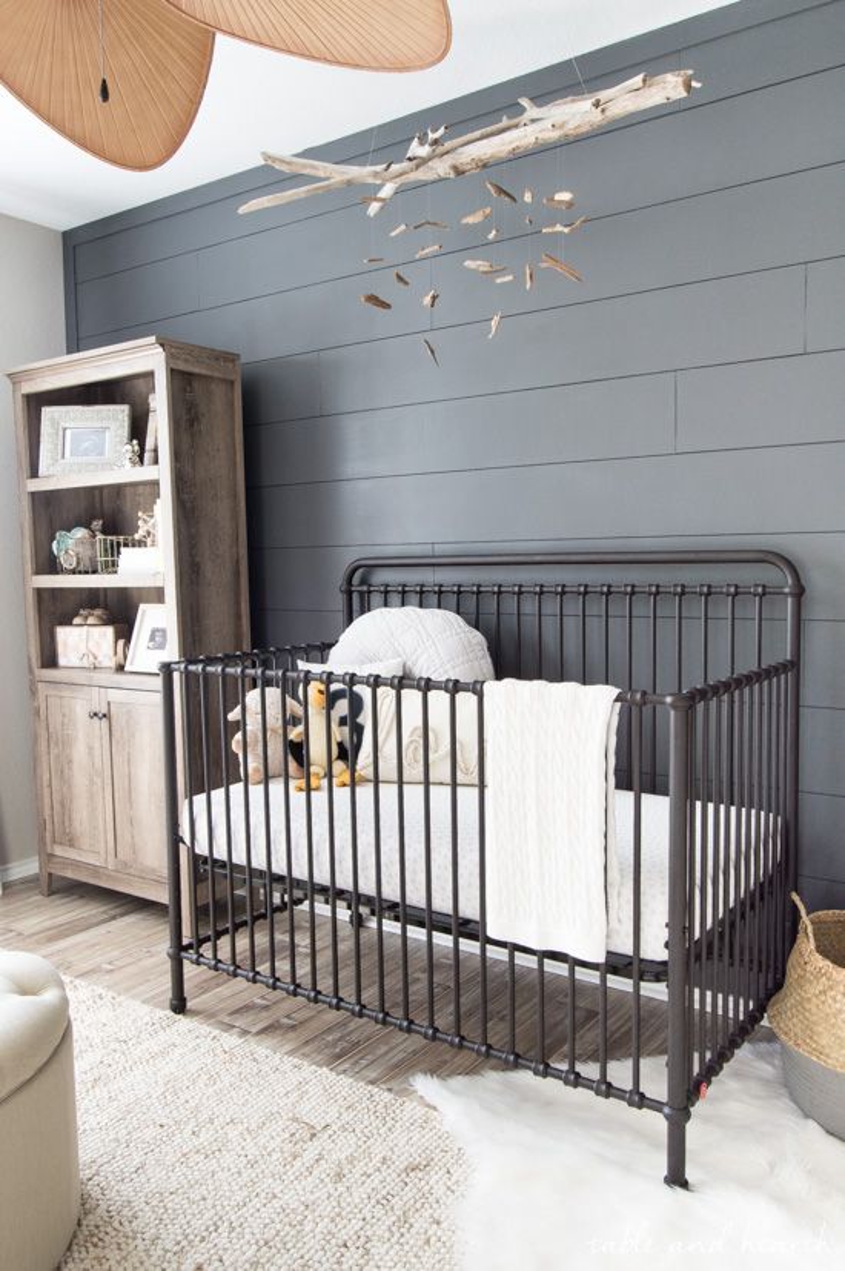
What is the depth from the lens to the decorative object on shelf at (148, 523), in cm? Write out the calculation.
Edges: (156, 498), (155, 547)
Actual span across the view ≈ 15.8 cm
Span in the image = sqrt((156 - 155)^2 + (547 - 498)^2) = 49 px
Focal length ≈ 990 px
Depth = focal length * actual span / span in the image = 990 * 15.8 / 49 = 319.2 cm
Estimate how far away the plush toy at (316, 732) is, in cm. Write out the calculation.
Edges: (338, 686), (312, 791)
Actual span across the view ≈ 26.5 cm
Span in the image = sqrt((338 - 312)^2 + (791 - 686)^2) = 108 px
Depth = focal length * actual span / span in the image = 990 * 26.5 / 108 = 242.9 cm
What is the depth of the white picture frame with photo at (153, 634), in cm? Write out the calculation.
Edges: (163, 603), (148, 674)
Actual span across the view ≈ 23.4 cm
Span in the image = sqrt((163 - 148)^2 + (674 - 603)^2) = 73 px
Depth = focal length * actual span / span in the image = 990 * 23.4 / 73 = 317.3 cm
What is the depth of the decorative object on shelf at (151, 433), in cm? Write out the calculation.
Edges: (151, 393), (150, 465)
Actual span across the view ≈ 22.5 cm
Span in the image = sqrt((151 - 150)^2 + (465 - 393)^2) = 72 px
Depth = focal length * actual span / span in the image = 990 * 22.5 / 72 = 309.4 cm
